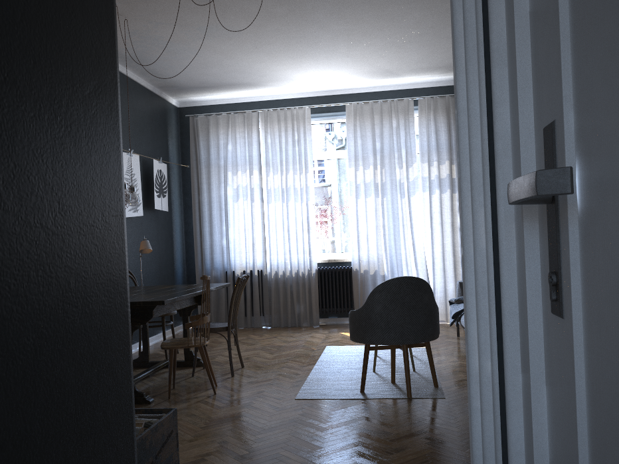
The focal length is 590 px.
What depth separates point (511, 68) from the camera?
75cm

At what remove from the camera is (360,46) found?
5926 millimetres

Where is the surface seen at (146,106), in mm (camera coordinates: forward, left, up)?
(6851, 1889, 1453)

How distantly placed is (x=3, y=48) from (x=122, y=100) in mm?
4997

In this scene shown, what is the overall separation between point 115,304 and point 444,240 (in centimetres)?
568

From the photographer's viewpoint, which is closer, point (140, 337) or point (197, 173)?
point (140, 337)

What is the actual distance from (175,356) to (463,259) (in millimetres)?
3898

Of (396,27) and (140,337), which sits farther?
(140,337)

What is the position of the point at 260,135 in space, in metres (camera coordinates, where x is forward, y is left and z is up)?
(7.57, 0.63, 1.23)

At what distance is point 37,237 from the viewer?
1.57 metres

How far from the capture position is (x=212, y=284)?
5.29 m

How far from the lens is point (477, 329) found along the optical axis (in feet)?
2.63

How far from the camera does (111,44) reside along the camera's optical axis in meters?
2.06

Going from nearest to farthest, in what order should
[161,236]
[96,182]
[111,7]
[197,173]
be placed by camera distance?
[96,182], [111,7], [161,236], [197,173]

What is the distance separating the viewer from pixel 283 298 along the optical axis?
7480 millimetres

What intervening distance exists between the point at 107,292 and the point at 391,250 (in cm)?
561

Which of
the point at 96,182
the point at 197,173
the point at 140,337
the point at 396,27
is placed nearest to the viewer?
the point at 96,182

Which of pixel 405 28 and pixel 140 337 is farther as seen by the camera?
pixel 140 337

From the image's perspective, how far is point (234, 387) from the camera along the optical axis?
14.3 ft

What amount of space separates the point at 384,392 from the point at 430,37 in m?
3.52

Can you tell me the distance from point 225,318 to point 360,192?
2368 millimetres

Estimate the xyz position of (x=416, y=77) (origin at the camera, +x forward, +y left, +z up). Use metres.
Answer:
(7.19, -1.29, 1.87)

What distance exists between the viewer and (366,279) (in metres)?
7.35
